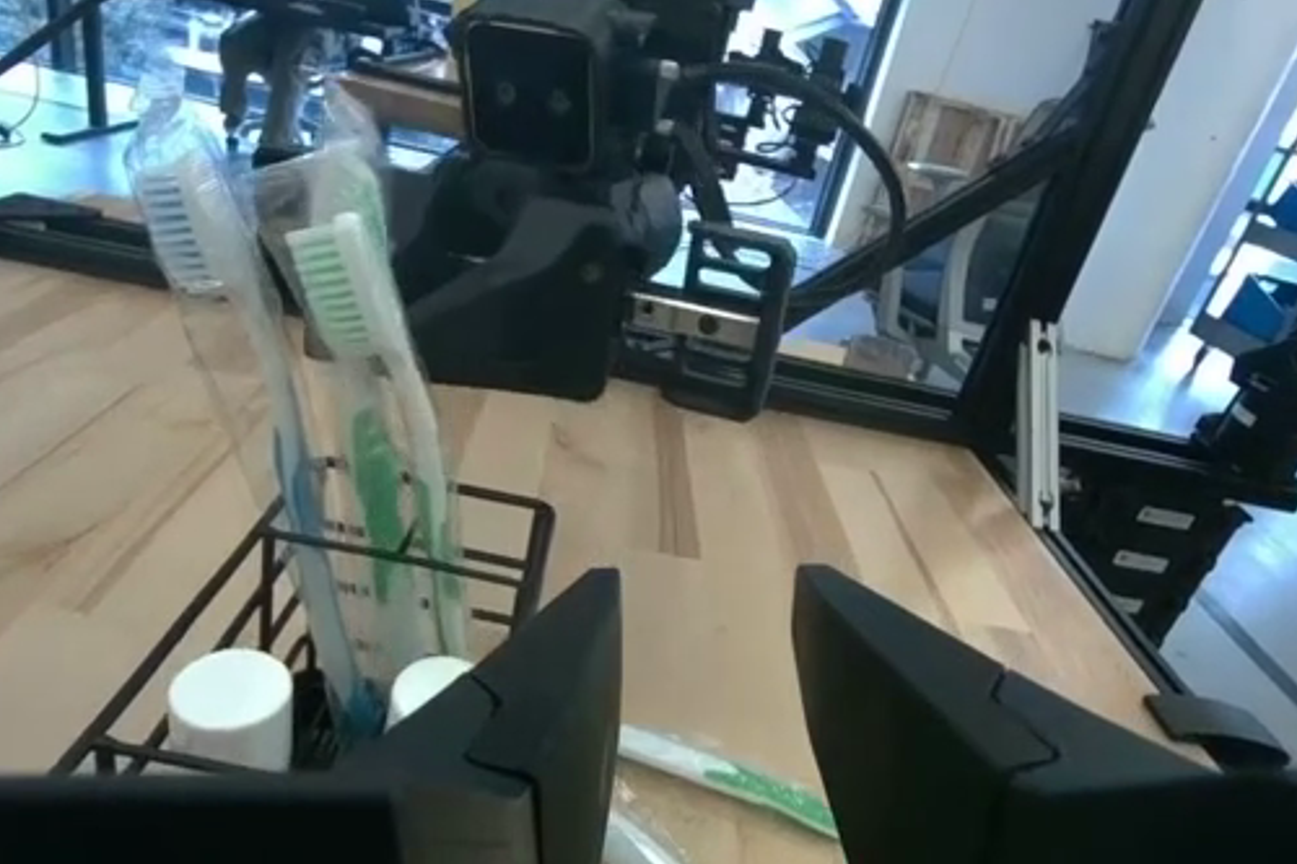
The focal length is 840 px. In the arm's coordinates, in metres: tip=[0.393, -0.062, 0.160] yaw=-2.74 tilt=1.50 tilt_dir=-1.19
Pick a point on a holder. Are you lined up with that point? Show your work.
Holder: at (263, 613)
Spot straight below the gripper: below the picture
Gap right in the picture ≈ -0.092 m
Gap up in the picture ≈ 0.092 m
Picture right, in the arm's axes = (cos(yaw), sin(yaw)) = (cos(-2.74), sin(-2.74)) = (-0.920, -0.391)
Picture up, in the arm's axes = (-sin(yaw), cos(yaw)) = (0.391, -0.920)
Move = gap right × picture right + gap up × picture up = -0.092 × (-0.920, -0.391) + 0.092 × (0.391, -0.920) = (0.121, -0.049) m
Goal = tip + move = (0.393, -0.062) + (0.121, -0.049) = (0.514, -0.111) m
Length of the move = √(0.121² + (-0.049)²) = 0.131 m
Lined up (within 0.02 m)? 0.131 ≥ 0.02, so no
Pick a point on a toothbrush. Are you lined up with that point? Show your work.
Toothbrush: at (195, 224)
Spot straight below the gripper: below the picture
Gap right in the picture ≈ -0.107 m
Gap up in the picture ≈ 0.086 m
Picture right, in the arm's axes = (cos(yaw), sin(yaw)) = (cos(-2.74), sin(-2.74)) = (-0.920, -0.391)
Picture up, in the arm's axes = (-sin(yaw), cos(yaw)) = (0.391, -0.920)
Move = gap right × picture right + gap up × picture up = -0.107 × (-0.920, -0.391) + 0.086 × (0.391, -0.920) = (0.132, -0.037) m
Goal = tip + move = (0.393, -0.062) + (0.132, -0.037) = (0.525, -0.099) m
Length of the move = √(0.132² + (-0.037)²) = 0.137 m
Lined up (within 0.02 m)? 0.137 ≥ 0.02, so no
